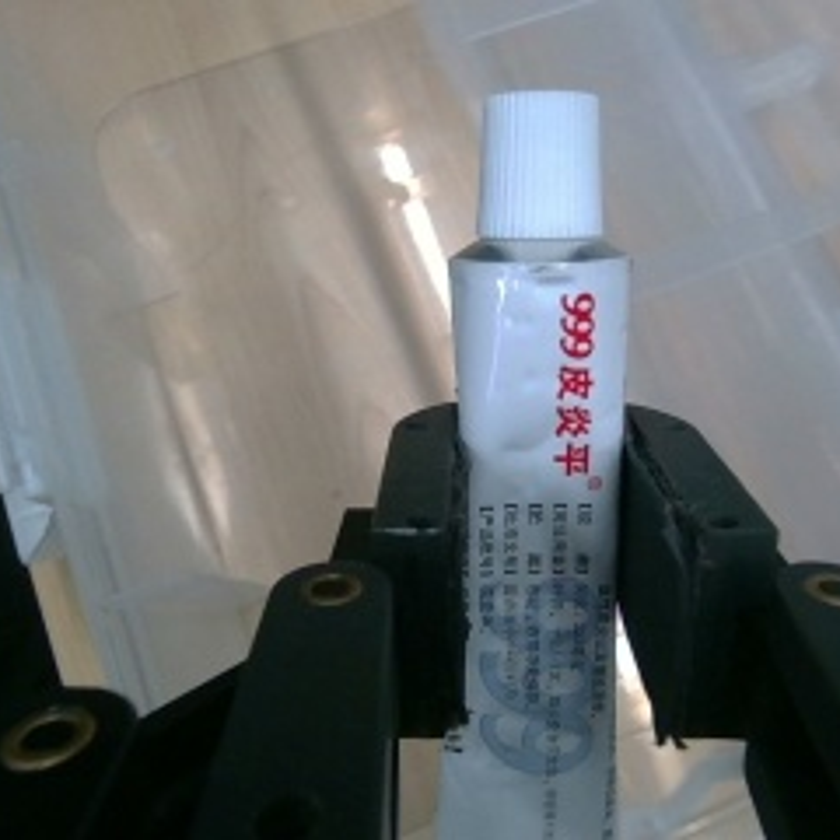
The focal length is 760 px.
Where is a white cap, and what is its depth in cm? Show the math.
Location: (540, 124)
Opposite edges: (540, 92), (540, 236)
Apparent size = 236 - 92 = 144 px
Physical size ≈ 1.7 cm
Depth = focal length * physical size / apparent size = 760 * 1.7 / 144 = 9.0 cm
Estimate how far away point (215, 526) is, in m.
0.273
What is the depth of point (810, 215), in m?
0.313
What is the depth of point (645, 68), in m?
0.327
